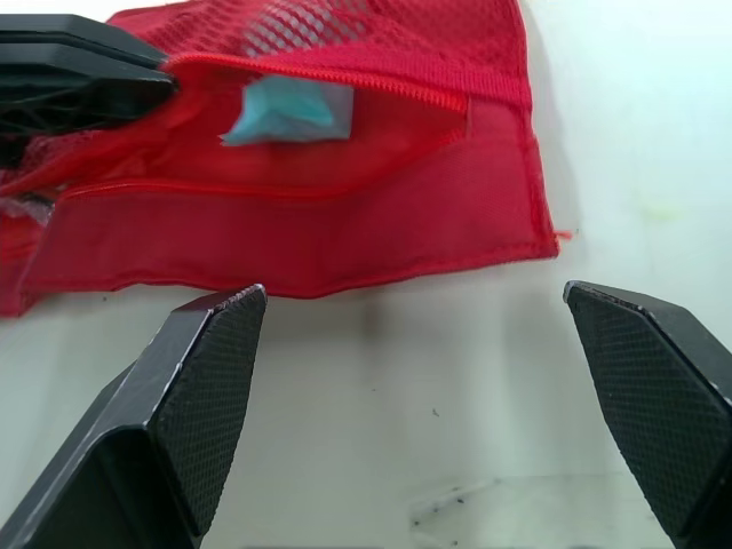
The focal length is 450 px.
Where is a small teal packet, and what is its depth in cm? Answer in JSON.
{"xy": [288, 109], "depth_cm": 14.4}
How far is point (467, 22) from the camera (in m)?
0.150
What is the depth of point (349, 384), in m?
0.123
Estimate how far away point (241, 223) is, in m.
0.141
